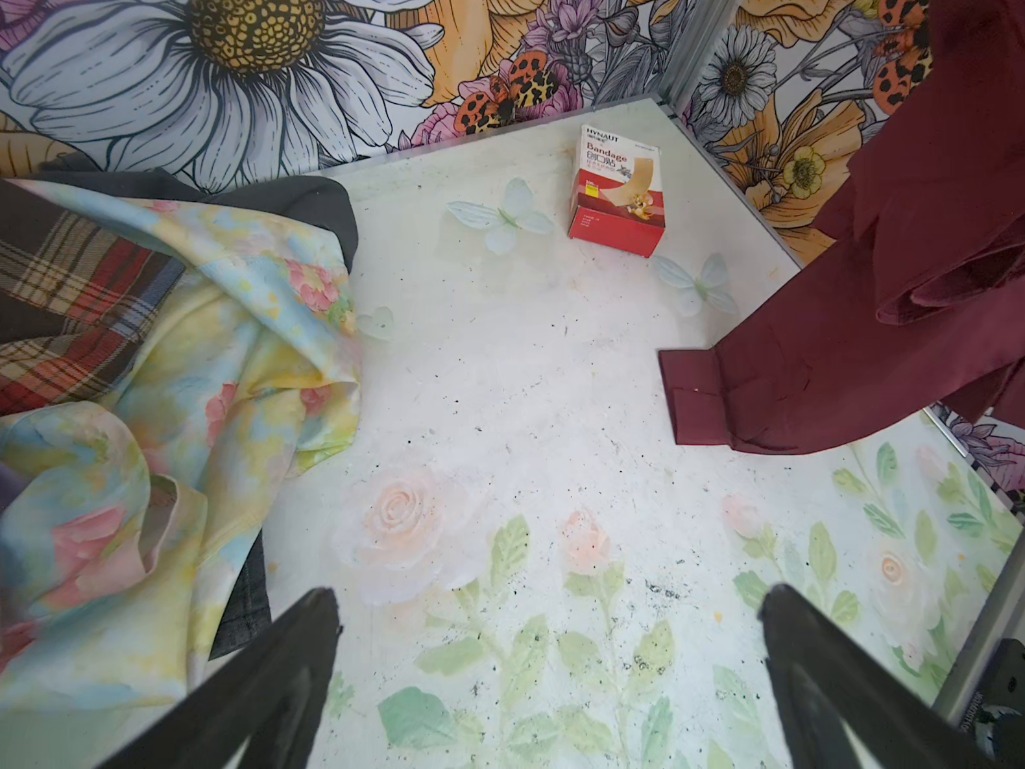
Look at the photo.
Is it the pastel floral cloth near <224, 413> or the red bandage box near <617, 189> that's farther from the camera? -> red bandage box
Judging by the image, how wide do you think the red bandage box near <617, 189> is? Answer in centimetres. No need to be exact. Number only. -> 11
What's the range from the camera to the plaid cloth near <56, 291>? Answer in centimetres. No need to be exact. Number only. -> 25
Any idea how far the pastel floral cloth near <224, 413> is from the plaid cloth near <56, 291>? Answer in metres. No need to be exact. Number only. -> 0.11
